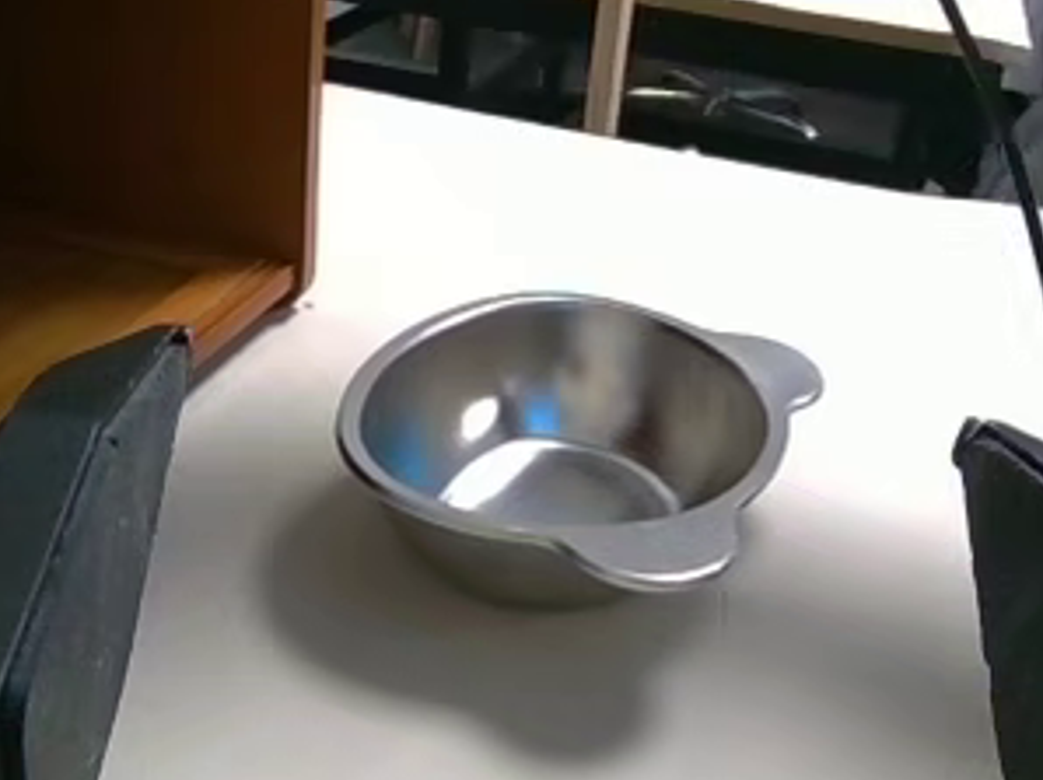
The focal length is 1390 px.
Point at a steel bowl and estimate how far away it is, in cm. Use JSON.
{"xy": [572, 449], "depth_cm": 43.7}
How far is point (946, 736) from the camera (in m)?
0.343
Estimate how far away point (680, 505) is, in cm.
41.0
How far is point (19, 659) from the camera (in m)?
0.069
